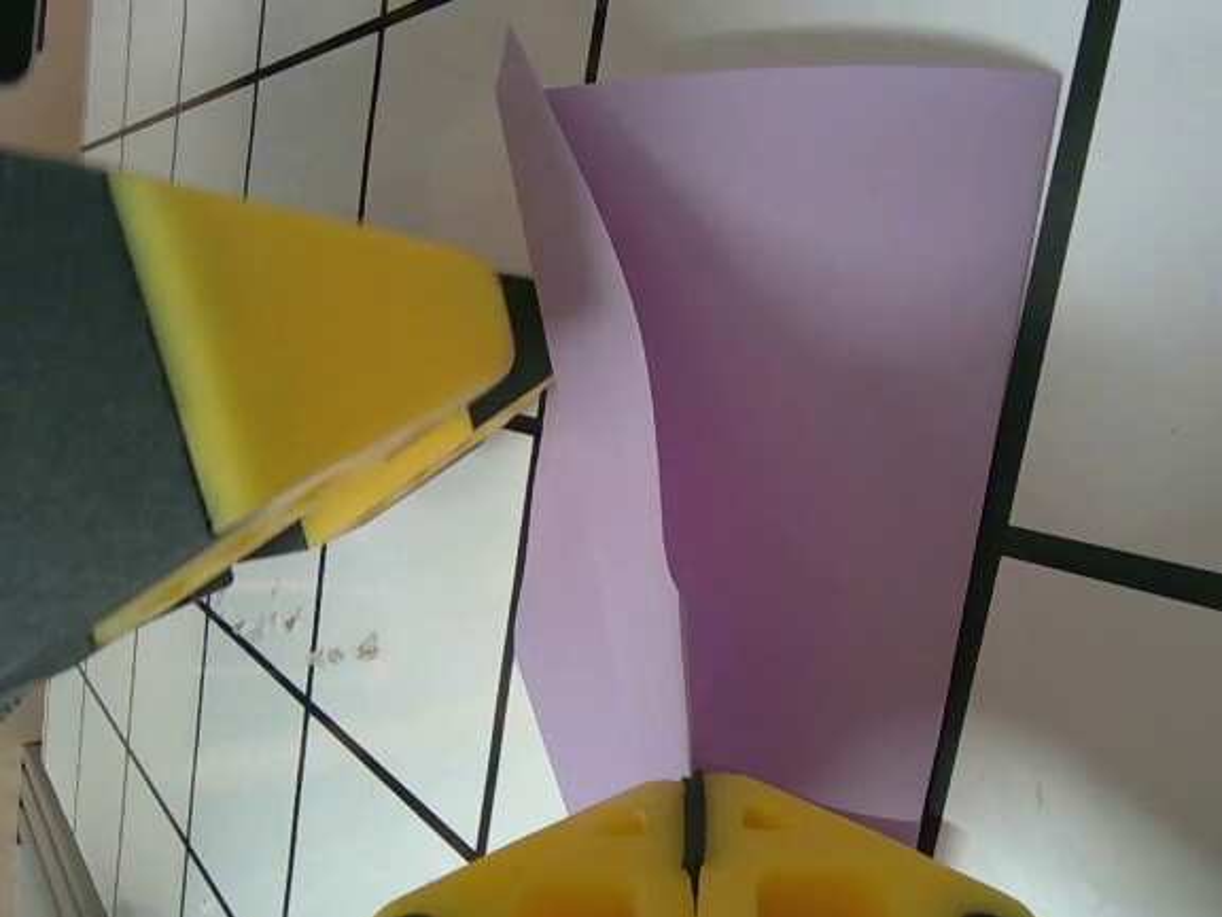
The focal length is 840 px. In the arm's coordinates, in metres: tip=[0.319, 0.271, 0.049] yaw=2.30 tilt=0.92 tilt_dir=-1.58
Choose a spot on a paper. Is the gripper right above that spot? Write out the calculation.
Paper: at (813, 232)
Spot straight below the gripper: (877, 775)
Offset right in the picture ~ -0.005 m
Offset up in the picture ~ 0.081 m
Picture right, in the arm's axes = (cos(yaw), sin(yaw)) = (cos(2.30), sin(2.30)) = (-0.666, 0.746)
Picture up, in the arm's axes = (-sin(yaw), cos(yaw)) = (-0.746, -0.666)
Move = offset right * picture right + offset up * picture up = -0.005 * (-0.666, 0.746) + 0.081 * (-0.746, -0.666) = (-0.057, -0.058) m
New position = tip + move = (0.319, 0.271) + (-0.057, -0.058) = (0.262, 0.213) m
Length of the move = sqrt((-0.057)**2 + (-0.058)**2) = 0.081 m
Lined up (within 0.02 m)? 0.081 >= 0.02, so no
